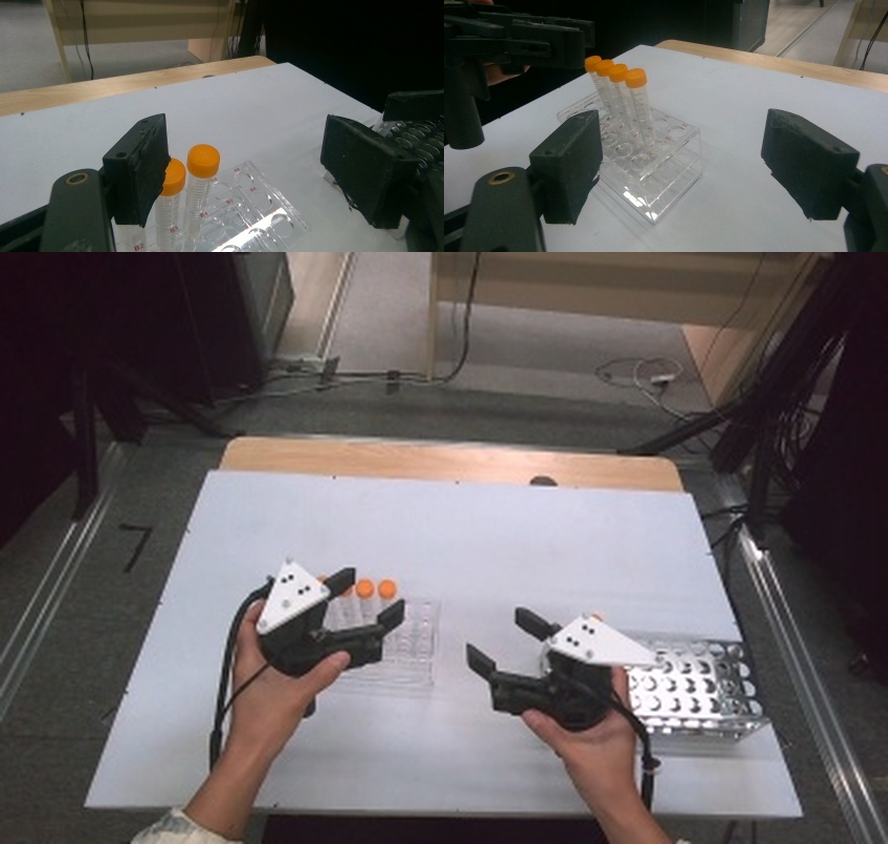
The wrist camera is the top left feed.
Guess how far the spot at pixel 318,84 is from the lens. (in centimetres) The spot at pixel 318,84 sits about 56.7 centimetres away.
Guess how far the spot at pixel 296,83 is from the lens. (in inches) About 21.7 inches.
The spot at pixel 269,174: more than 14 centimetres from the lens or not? Yes.
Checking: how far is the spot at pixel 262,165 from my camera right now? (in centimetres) Its depth is about 31.6 centimetres.
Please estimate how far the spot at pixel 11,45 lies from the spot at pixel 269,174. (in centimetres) It's about 259.9 centimetres.
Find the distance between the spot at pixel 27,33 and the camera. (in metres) Roughly 2.195 metres from the viewpoint.
